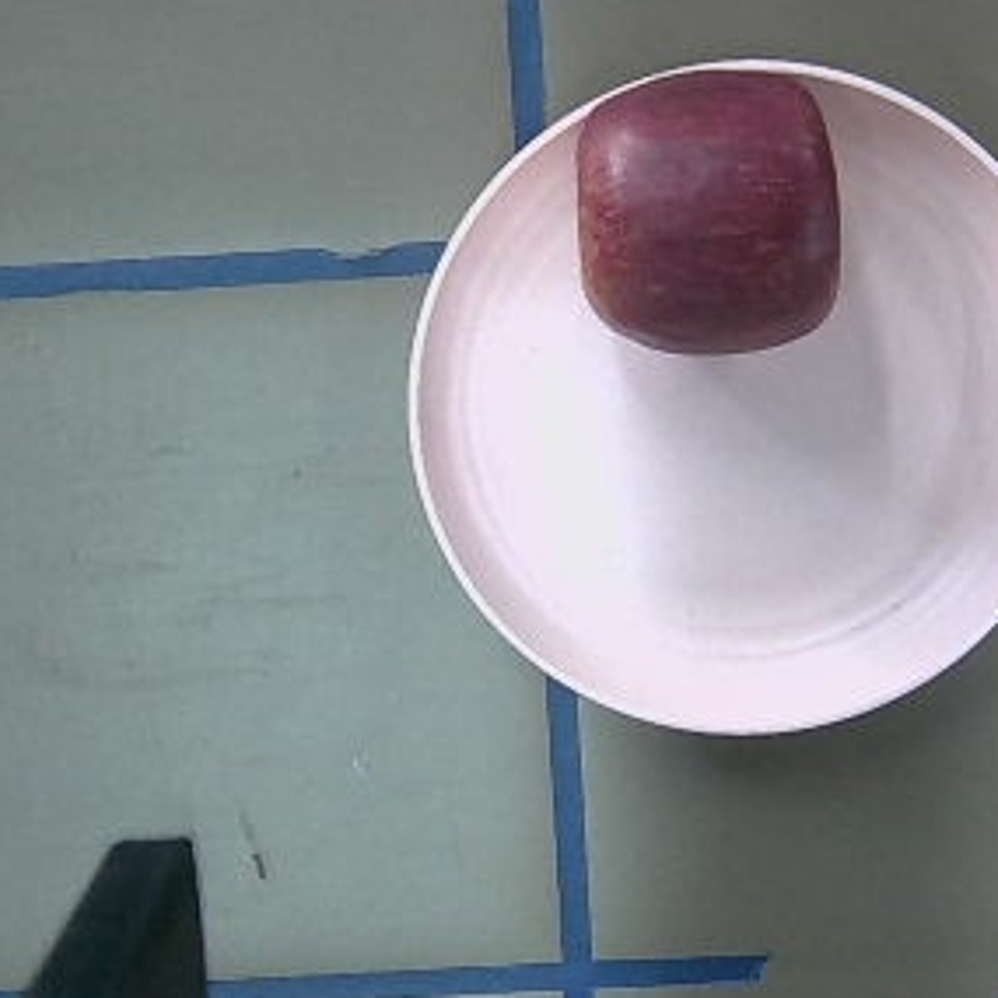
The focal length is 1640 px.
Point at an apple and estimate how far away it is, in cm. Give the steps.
Position in the image: (709, 211)
Opposite edges: (707, 75), (707, 355)
Size in the image = 355 - 75 = 280 px
Physical size ≈ 7.2 cm
Distance = focal length * physical size / size in the image = 1640 * 7.2 / 280 = 42.2 cm
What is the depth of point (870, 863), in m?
0.530
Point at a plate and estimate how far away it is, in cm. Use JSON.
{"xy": [754, 597], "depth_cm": 50.5}
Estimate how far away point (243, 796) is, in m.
0.528
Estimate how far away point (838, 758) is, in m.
0.523
